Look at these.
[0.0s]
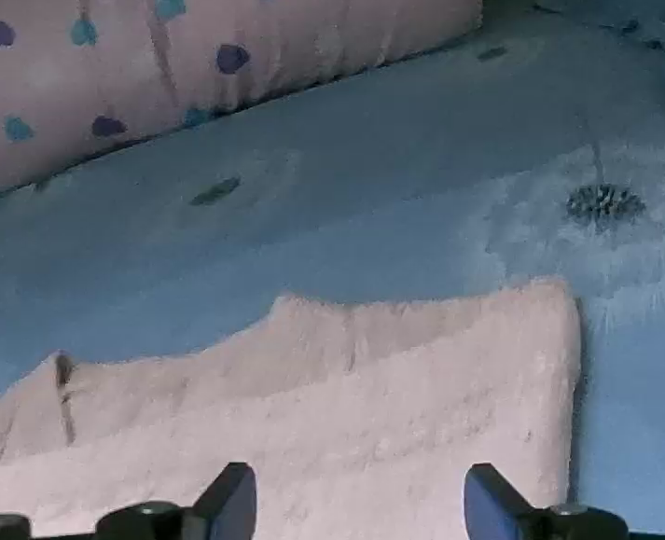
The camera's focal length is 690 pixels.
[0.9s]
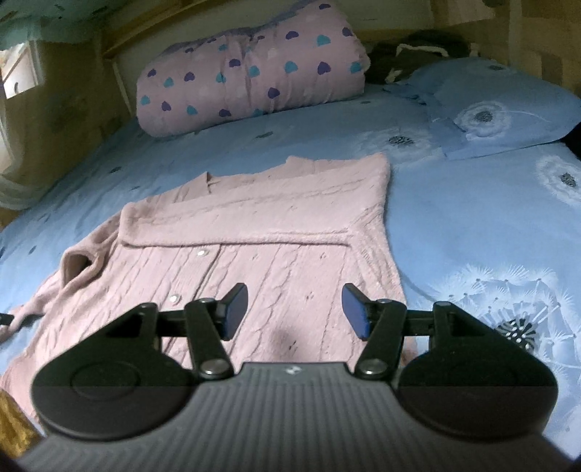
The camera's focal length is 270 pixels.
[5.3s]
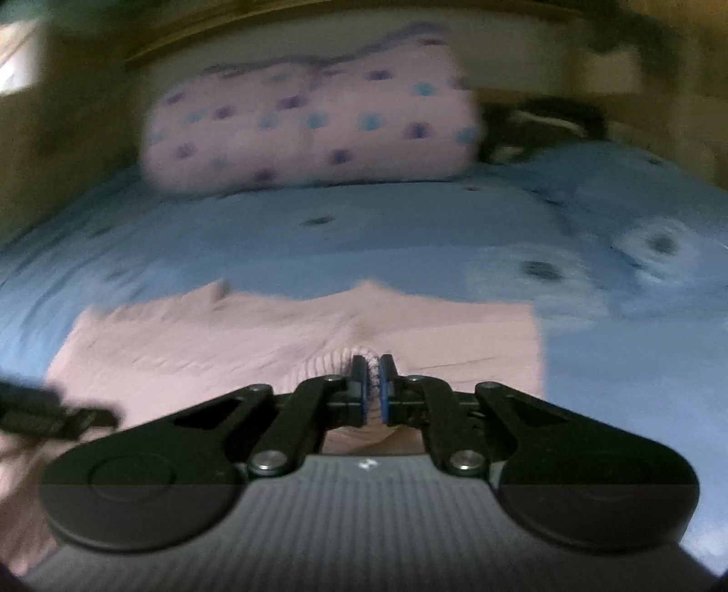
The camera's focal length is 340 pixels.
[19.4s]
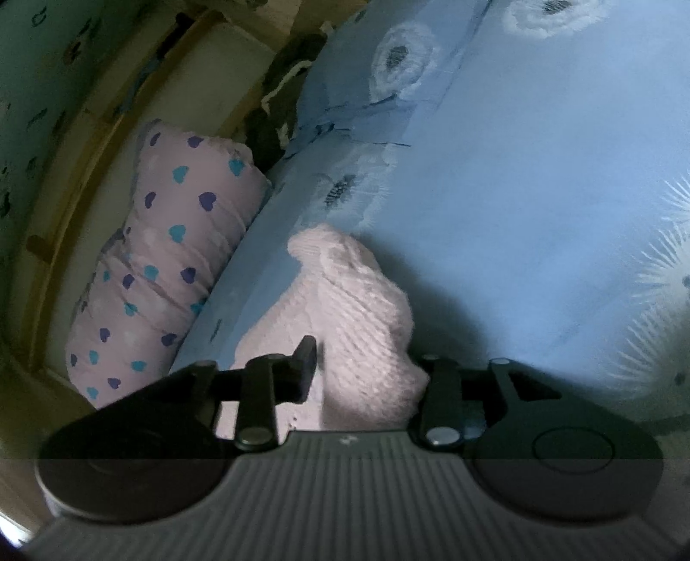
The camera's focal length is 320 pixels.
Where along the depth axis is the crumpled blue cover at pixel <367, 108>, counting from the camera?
37.9 centimeters
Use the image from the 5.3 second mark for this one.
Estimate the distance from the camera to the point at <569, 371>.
21.2 centimeters
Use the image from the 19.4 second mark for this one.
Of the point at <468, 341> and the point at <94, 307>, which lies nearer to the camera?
The point at <468, 341>
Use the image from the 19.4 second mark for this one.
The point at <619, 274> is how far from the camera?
7.8 centimeters
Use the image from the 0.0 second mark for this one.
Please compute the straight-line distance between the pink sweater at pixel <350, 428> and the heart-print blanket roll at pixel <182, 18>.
60.8 centimeters
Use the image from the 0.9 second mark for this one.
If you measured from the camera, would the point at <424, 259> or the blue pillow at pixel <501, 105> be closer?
The point at <424, 259>
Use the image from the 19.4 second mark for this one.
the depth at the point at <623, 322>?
7.1 centimeters
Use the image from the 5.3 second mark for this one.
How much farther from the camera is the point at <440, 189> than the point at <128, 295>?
30.7 centimeters
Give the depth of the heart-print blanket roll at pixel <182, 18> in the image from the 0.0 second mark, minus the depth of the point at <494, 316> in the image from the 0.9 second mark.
60.7 centimeters
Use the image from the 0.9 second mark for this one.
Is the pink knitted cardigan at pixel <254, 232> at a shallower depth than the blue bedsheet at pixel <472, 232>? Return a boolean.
False
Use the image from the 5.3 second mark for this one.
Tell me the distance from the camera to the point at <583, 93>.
89.0 centimeters
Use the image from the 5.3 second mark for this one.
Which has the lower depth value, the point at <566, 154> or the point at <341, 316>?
The point at <341, 316>
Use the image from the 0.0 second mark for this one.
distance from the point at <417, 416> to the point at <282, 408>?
6.8 centimeters
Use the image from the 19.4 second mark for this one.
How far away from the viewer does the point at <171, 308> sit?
69.3 centimeters
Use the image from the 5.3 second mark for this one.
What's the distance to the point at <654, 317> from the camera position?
24.3 centimeters
